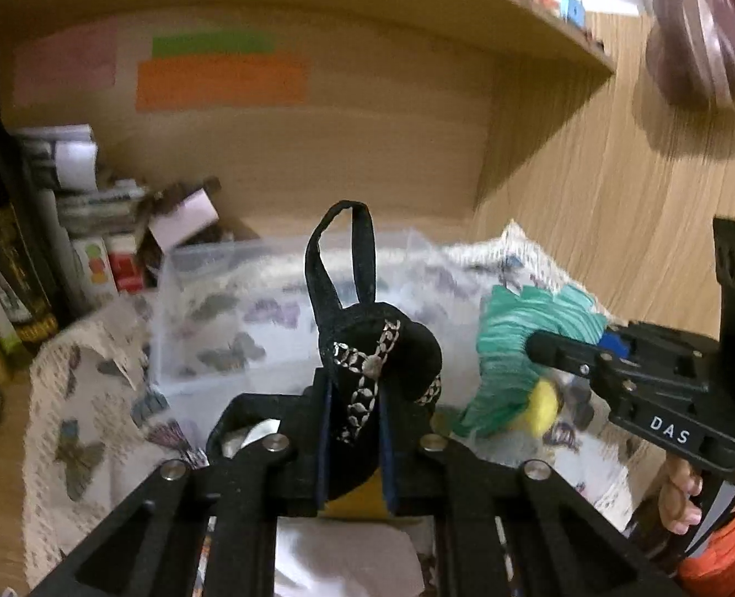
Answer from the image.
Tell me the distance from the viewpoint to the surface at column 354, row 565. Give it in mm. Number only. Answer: 117
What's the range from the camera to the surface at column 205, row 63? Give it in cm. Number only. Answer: 28.1
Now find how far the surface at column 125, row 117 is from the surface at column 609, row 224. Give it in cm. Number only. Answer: 59.9
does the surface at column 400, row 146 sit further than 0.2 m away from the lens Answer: yes
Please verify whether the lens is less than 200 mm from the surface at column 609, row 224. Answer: no
